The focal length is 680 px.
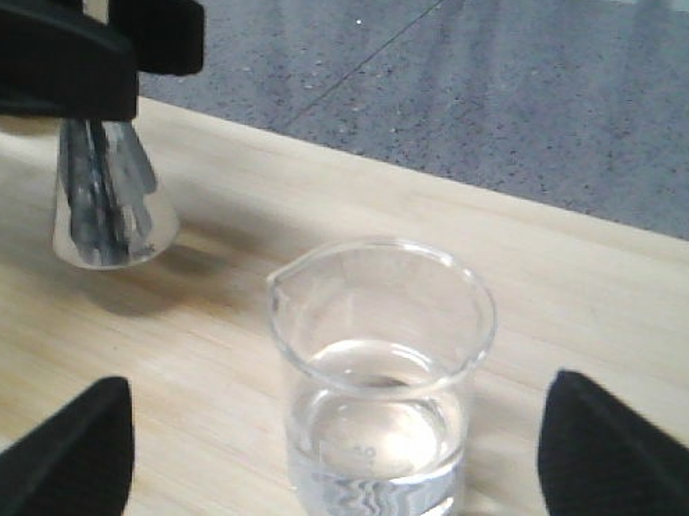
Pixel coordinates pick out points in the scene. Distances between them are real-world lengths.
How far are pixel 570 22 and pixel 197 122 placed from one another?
11.85 inches

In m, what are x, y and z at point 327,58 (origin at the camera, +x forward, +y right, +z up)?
(0.432, -0.011, 0.128)

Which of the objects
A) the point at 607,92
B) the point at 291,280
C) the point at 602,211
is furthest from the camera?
the point at 607,92

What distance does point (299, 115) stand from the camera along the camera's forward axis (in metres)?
0.372

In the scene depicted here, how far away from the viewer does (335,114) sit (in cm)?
37.3

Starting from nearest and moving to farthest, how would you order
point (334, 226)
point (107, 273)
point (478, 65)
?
point (107, 273)
point (334, 226)
point (478, 65)

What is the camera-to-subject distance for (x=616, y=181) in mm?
322

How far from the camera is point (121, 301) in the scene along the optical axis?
0.229m

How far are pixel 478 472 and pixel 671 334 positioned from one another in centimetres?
8.6

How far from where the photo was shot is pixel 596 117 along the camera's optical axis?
373 millimetres

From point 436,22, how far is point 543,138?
171 mm

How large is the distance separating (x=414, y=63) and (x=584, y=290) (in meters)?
0.239

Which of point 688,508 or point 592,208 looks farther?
point 592,208

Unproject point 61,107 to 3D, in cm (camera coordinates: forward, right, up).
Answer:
(17.4, -7.2, 3.8)

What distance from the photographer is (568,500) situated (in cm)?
10.7

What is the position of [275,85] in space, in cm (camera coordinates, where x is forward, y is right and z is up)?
(40.1, -4.1, 10.3)

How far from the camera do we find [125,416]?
109 mm

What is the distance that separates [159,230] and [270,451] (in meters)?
0.081

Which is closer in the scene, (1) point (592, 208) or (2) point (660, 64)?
(1) point (592, 208)

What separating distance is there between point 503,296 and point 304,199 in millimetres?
92

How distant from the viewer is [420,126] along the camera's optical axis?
363 mm

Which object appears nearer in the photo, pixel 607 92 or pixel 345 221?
pixel 345 221

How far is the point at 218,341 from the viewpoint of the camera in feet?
0.708
